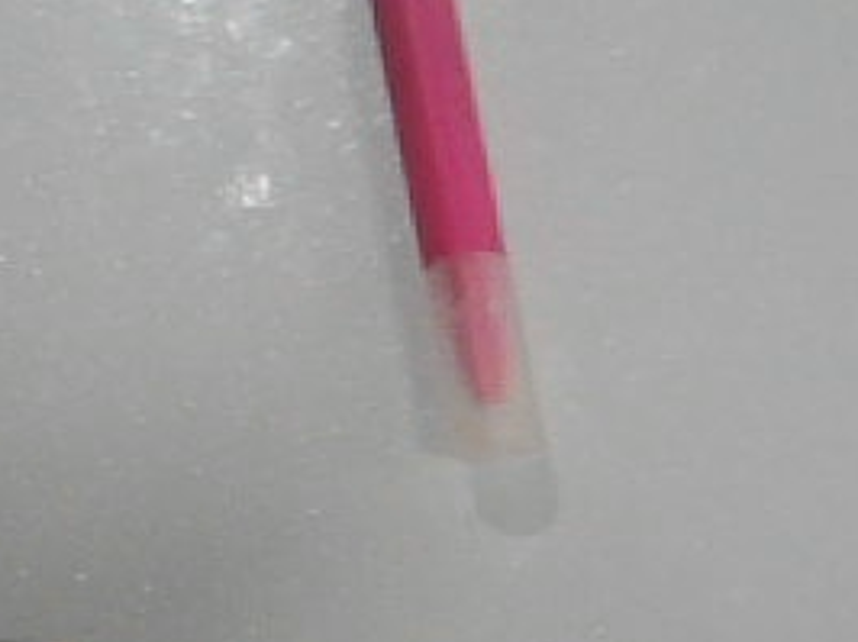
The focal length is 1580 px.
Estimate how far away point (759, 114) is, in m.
0.296
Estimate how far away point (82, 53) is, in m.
0.298
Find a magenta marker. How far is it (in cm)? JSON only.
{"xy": [437, 127], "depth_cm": 28.1}
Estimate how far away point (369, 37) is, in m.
0.298
